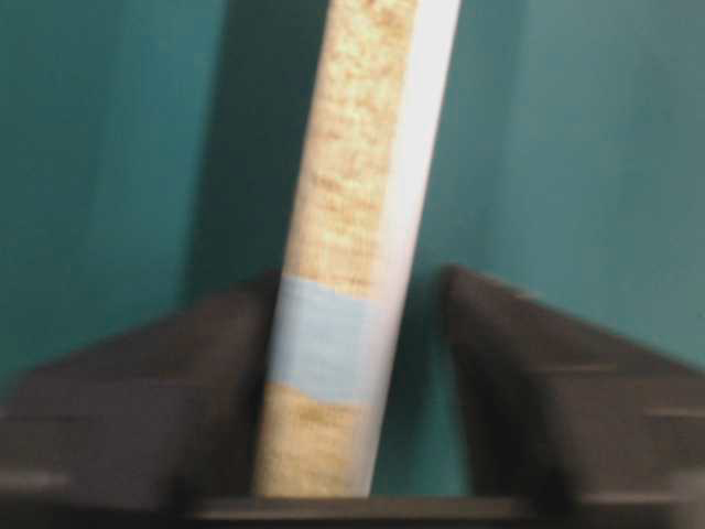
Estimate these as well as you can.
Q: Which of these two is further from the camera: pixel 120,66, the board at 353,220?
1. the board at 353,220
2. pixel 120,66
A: 2.
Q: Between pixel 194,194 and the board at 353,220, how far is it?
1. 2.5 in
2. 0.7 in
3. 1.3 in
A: 1.
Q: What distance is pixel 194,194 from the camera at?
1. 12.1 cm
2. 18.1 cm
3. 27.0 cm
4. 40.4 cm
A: 2.
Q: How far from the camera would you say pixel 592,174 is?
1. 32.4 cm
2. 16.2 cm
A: 2.
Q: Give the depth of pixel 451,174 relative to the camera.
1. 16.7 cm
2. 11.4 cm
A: 1.
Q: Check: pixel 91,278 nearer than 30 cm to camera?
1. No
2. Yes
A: 2.
